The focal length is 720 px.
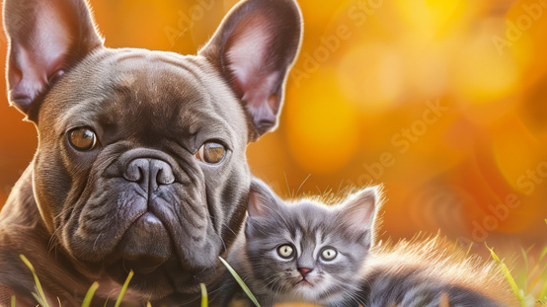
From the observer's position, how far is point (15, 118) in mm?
6041

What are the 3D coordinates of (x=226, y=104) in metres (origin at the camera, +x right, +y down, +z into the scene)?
(-0.21, -0.22, 3.20)

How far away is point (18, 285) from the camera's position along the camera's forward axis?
9.46 ft

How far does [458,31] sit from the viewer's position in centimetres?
682

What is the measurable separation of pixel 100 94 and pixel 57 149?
0.92 feet

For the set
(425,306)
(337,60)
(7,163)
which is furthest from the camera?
(337,60)

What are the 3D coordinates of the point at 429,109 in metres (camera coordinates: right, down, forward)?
(1.54, -0.44, 7.05)

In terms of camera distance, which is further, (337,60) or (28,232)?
(337,60)

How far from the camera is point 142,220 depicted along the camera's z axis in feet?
8.75

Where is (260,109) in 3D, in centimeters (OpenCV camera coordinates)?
(-7, -22, 351)

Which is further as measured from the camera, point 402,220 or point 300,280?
point 402,220

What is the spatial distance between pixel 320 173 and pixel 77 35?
3571 millimetres

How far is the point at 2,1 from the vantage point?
3.15 metres

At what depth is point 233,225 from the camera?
3111mm

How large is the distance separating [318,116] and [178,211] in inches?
174

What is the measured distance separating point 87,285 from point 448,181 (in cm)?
524

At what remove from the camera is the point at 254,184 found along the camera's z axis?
3.09 m

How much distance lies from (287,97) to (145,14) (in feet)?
5.26

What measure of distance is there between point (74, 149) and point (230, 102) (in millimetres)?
754

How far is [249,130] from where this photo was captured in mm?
3462

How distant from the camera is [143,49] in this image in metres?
3.39

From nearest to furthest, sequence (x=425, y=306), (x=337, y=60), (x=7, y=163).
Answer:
(x=425, y=306)
(x=7, y=163)
(x=337, y=60)
